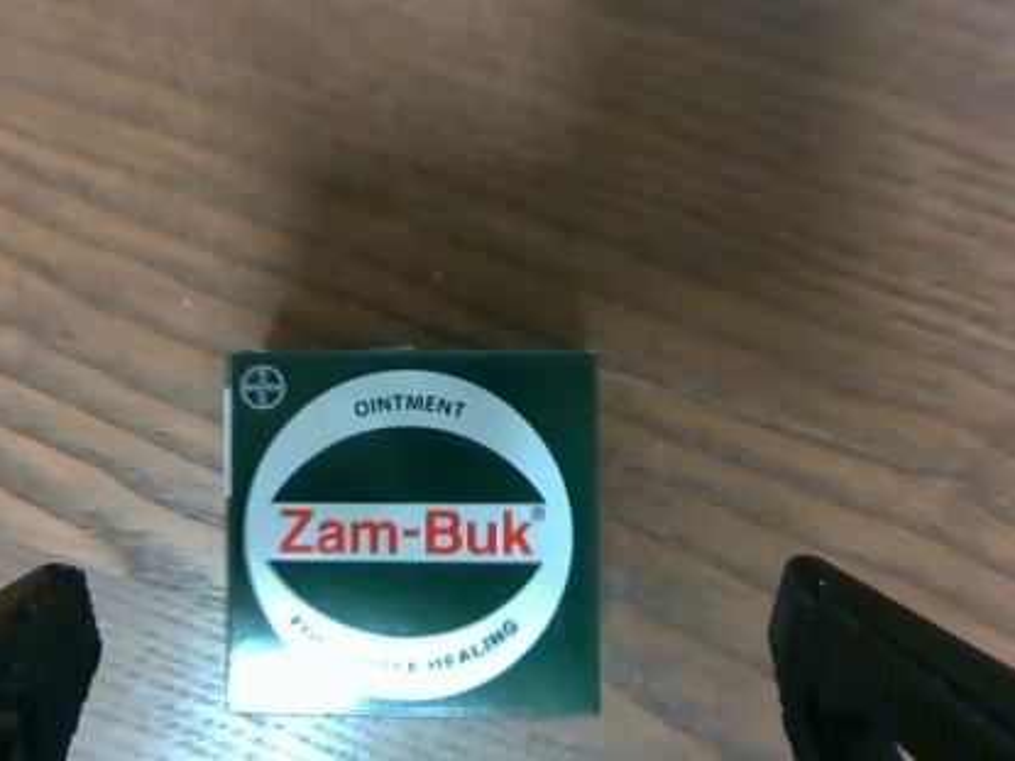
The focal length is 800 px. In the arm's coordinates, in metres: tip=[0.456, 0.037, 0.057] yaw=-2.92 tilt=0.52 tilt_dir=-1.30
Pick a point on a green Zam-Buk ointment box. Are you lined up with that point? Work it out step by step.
Green Zam-Buk ointment box: pixel (414, 539)
Going straight down, the gripper lands at: (416, 539)
Gap right in the image ~ 0.000 m
Gap up in the image ~ -0.001 m
Image right, in the arm's axes = (cos(yaw), sin(yaw)) = (cos(-2.92), sin(-2.92)) = (-0.976, -0.220)
Image up, in the arm's axes = (-sin(yaw), cos(yaw)) = (0.220, -0.976)
Move = gap right * image right + gap up * image up = 0.000 * (-0.976, -0.220) + (-0.001) * (0.220, -0.976) = (0.000, 0.001) m
Target = tip + move = (0.456, 0.037) + (0.000, 0.001) = (0.456, 0.038) m
Length of the move = sqrt(0.000**2 + 0.001**2) = 0.001 m
Lined up (within 0.02 m)? 0.001 < 0.02, so yes
